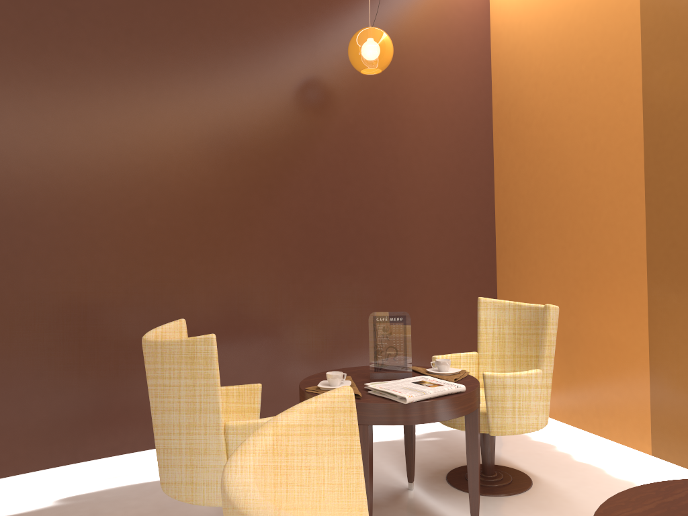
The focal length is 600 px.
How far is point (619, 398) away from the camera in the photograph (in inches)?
144

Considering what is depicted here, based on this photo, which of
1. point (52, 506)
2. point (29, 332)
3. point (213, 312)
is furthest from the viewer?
point (213, 312)

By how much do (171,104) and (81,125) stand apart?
0.58m

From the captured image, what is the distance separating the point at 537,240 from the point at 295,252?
1.77m

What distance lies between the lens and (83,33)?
11.9 feet

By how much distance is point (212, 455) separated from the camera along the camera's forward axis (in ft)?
7.39

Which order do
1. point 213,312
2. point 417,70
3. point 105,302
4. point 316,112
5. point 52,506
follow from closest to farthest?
point 52,506 → point 105,302 → point 213,312 → point 316,112 → point 417,70

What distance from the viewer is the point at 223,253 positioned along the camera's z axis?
13.2 feet

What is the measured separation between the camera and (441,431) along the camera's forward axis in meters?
4.37

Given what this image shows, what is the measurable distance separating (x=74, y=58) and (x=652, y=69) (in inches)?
133

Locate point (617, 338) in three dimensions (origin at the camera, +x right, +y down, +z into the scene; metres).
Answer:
(1.68, 0.50, 3.66)

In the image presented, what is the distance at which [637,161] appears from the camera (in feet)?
11.4

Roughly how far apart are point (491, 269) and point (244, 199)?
209 cm

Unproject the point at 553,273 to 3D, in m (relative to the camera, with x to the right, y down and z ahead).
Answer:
(1.48, 0.11, 4.21)

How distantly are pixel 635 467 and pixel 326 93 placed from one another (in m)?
3.18

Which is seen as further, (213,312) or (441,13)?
(441,13)

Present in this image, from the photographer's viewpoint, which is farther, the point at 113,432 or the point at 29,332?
the point at 113,432

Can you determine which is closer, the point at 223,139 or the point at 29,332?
the point at 29,332

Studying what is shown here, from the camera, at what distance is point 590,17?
3.81 meters

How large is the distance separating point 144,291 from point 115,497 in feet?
3.98

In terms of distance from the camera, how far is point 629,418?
3591mm

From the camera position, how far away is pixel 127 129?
3.74 metres

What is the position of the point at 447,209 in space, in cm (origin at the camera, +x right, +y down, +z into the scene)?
(82, -38, 472)
